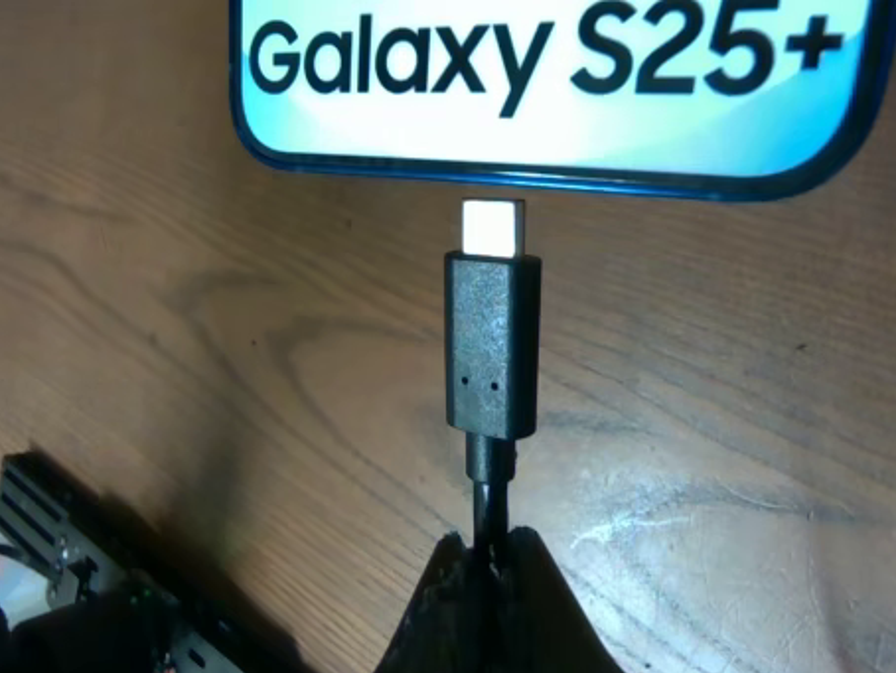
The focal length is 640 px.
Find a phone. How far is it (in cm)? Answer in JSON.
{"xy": [703, 99], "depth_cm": 6.5}
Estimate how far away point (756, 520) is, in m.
0.240
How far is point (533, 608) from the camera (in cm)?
7.0
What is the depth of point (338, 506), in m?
0.346
